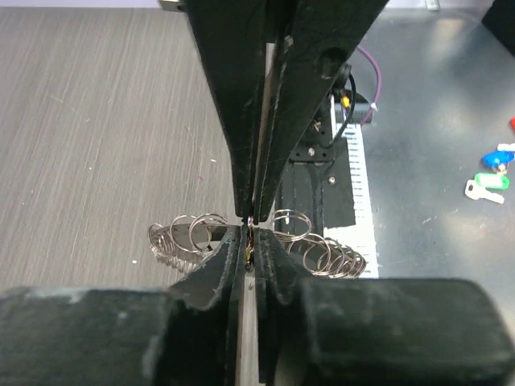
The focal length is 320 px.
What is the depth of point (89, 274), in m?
0.423
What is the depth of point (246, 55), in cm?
8.1
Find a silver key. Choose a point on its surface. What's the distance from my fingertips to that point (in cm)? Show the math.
Where the fingertips would meet: at (251, 233), depth ≈ 14.9 cm
Silver key: at (475, 192), depth ≈ 45.3 cm
Forward = object depth − fingertip depth = 45.3 − 14.9 = 30.4 cm
Right of the fingertips ≈ 31.7 cm
Down from the fingertips ≈ -2.1 cm
Straight-line distance = √(forward² + right² + down²) = √(30.4² + 31.7² + (-2.1)²) = 44.0 cm
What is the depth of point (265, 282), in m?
0.088
